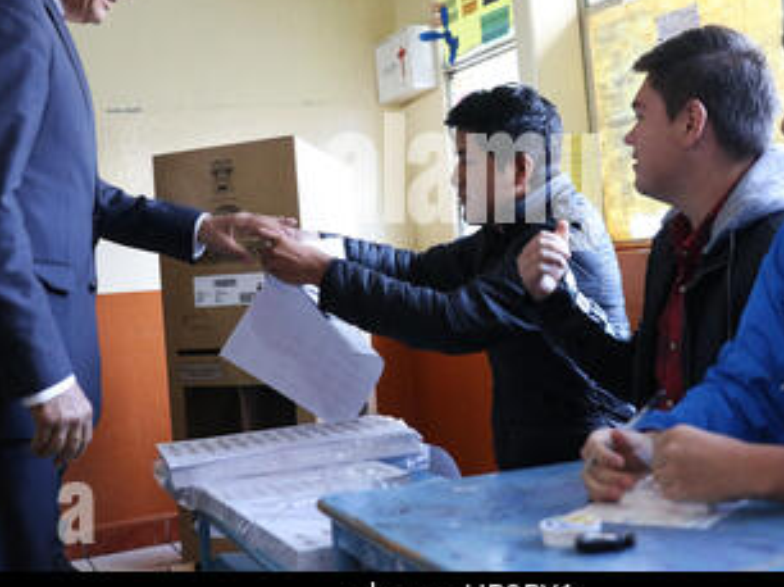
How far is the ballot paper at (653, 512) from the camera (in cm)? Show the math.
Edge pixels: (539, 531), (745, 502)
True size ≈ 19.8 cm
Size in the image = √((745 - 539)² + (531 - 502)²) = 208 px
Focal length ≈ 1070 px
Distance = focal length × true size / size in the image = 1070 × 19.8 / 208 = 101.9 cm
